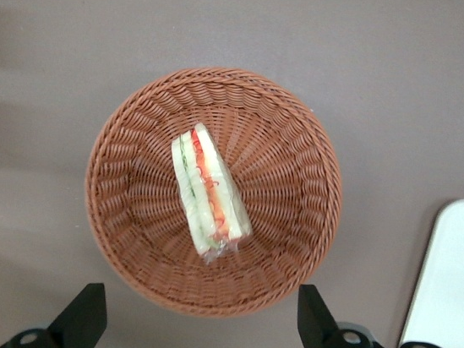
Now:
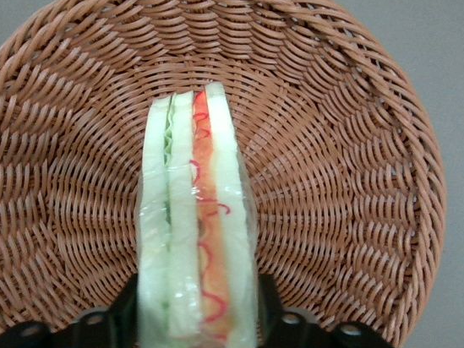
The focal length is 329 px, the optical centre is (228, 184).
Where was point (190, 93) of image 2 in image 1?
[189, 131]
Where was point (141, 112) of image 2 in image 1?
[166, 149]
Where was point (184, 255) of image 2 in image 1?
[208, 207]
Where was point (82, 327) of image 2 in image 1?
on the gripper
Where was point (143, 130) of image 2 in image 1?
[170, 158]
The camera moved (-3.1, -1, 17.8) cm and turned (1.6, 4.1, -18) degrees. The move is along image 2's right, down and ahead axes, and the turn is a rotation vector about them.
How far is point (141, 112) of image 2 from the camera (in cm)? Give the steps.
Same point in image 1: (166, 149)
Lens distortion: small
Corrected for the turn = (166, 149) rotated by (-1.6, -4.1, 18) degrees = (155, 136)
Parallax in y = 136 - 112 = 24 px
Pixels from centre = 136 - 184 = -48 px
Depth = (focal length * move down - pixels from centre * move ahead) / parallax = (329 * (-1) - (-48) * 17.8) / 24 = (-329 - (-854.4)) / 24 = 525.4 / 24 = 21.9 cm
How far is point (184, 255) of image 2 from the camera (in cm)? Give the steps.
Same point in image 1: (208, 207)
Lens distortion: small
Corrected for the turn = (208, 207) rotated by (-1.6, -4.1, 18) degrees = (177, 205)
Parallax in y = 205 - 255 = -50 px
Pixels from centre = 205 - 184 = 21 px
Depth = (focal length * move down - pixels from centre * move ahead) / parallax = (329 * (-1) - 21 * 17.8) / (-50) = (-329 - 373.8) / (-50) = -702.8 / (-50) = 14.1 cm
